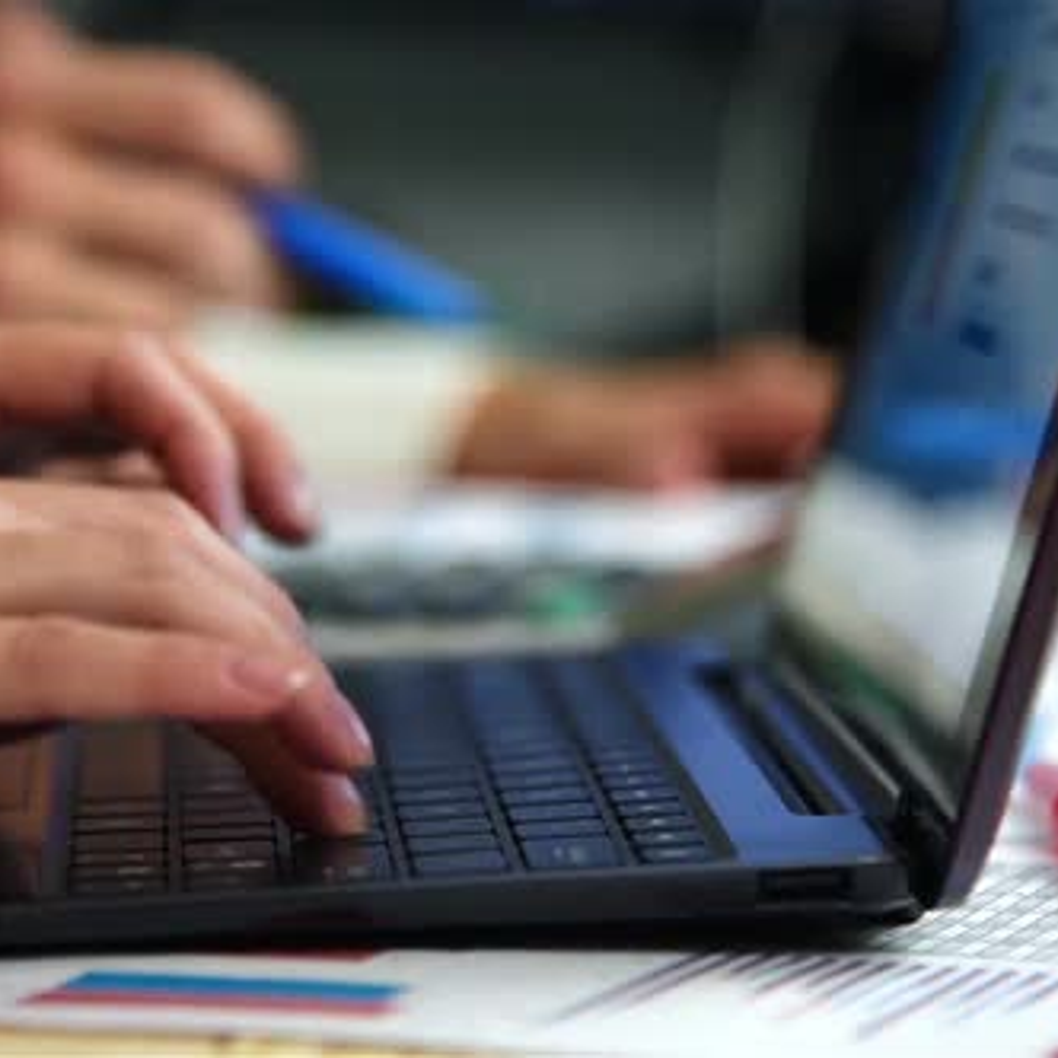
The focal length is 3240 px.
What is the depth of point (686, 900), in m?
0.519
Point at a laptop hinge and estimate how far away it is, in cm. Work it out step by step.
Location: (865, 769)
Opposite edges: (766, 635), (941, 881)
Span in pixels = sqrt((941 - 766)^2 + (881 - 635)^2) = 302 px
Actual span: about 5.1 cm
Distance from the camera = focal length * actual span / span in pixels = 3240 * 5.1 / 302 = 54.7 cm
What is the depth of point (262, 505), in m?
0.646
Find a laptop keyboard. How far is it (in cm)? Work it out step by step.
Location: (425, 788)
Opposite edges: (74, 826), (667, 763)
Span in pixels = sqrt((667 - 74)^2 + (826 - 763)^2) = 596 px
Actual span: about 10.3 cm
Distance from the camera = focal length * actual span / span in pixels = 3240 * 10.3 / 596 = 56.0 cm
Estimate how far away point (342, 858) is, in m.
0.532
